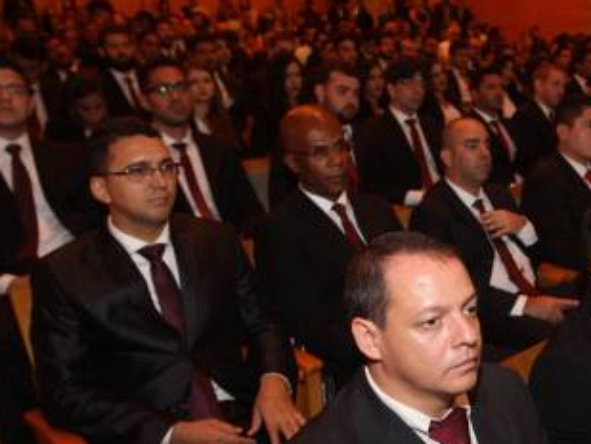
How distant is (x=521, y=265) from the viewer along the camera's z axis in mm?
3795

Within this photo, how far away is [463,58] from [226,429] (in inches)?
302

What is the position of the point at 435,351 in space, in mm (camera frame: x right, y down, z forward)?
(285, 263, 1401)

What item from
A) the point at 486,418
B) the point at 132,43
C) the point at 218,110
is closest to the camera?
the point at 486,418

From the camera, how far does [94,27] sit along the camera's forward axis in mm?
11554

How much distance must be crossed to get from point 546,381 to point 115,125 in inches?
67.1

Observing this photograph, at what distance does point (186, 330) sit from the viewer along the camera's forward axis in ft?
8.54

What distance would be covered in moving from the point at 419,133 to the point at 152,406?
378cm

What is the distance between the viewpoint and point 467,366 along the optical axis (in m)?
1.39

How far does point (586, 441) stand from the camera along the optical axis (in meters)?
1.73

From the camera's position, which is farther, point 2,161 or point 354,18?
point 354,18

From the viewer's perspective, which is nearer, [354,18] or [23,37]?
[23,37]

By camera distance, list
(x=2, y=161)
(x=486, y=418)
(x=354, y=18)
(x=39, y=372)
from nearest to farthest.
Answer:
(x=486, y=418) → (x=39, y=372) → (x=2, y=161) → (x=354, y=18)

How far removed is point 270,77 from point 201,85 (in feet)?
4.46

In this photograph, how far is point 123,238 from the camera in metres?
2.64

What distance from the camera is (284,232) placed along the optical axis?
318 centimetres

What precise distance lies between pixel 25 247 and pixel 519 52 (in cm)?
946

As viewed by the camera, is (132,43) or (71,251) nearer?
(71,251)

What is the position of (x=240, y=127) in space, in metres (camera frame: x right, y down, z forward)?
(-0.53, -1.01, 8.44)

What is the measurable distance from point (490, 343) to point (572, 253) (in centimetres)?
94

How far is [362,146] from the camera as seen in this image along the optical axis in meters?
5.49

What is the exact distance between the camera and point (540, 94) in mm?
6539

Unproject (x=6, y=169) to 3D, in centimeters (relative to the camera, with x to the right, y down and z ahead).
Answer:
(-137, -22, 403)
